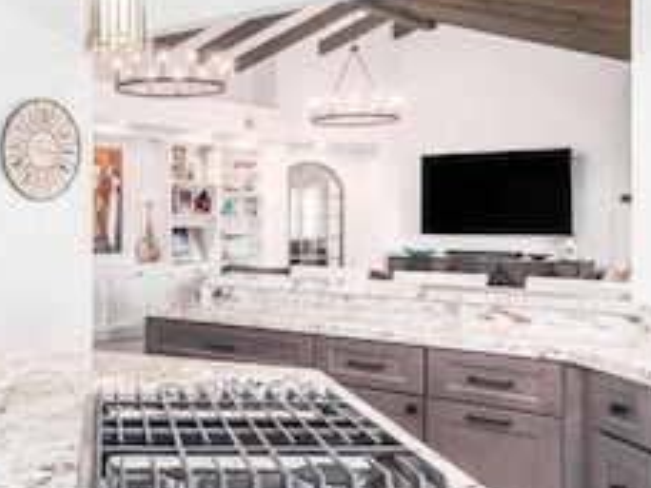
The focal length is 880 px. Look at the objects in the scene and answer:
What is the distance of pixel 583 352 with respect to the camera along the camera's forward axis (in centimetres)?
299

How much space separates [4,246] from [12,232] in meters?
0.09

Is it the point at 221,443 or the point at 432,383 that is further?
the point at 432,383

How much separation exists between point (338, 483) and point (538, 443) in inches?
77.9

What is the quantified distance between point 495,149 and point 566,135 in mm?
787

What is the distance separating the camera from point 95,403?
1.71 meters

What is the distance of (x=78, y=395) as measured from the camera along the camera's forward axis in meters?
1.82

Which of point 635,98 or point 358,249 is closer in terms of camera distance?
point 635,98

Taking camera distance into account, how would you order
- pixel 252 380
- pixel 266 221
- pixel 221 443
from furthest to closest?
pixel 266 221, pixel 252 380, pixel 221 443

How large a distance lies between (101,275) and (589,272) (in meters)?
4.77

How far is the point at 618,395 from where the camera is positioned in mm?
2809

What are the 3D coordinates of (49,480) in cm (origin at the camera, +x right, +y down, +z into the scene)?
(-40, 35, 125)

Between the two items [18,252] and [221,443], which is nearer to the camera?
[221,443]

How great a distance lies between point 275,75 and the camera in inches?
456

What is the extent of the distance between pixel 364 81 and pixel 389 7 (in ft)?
11.4

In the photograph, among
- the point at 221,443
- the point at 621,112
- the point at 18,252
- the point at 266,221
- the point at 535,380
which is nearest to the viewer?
the point at 221,443

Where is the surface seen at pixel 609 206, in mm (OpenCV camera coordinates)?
(2731, -395, 9604)

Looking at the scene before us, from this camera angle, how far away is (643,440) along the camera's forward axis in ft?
8.82

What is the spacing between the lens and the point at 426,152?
10.9 m

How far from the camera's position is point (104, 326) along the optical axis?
9208 millimetres

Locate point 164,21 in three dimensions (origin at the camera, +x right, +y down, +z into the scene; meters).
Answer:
(-0.88, -1.21, 4.64)

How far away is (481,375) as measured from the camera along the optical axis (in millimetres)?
3206

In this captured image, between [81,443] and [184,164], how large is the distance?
9.26 metres
